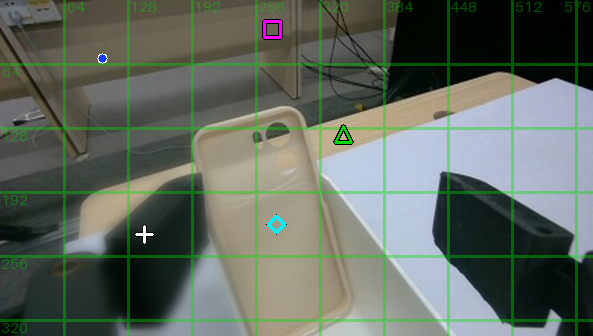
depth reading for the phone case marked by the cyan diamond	22.7 cm
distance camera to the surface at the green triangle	47.8 cm
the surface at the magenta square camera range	157.7 cm
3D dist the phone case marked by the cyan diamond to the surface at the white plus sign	16.5 cm
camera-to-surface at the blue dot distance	133.4 cm
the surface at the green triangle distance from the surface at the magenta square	130.0 cm
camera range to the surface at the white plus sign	6.5 cm
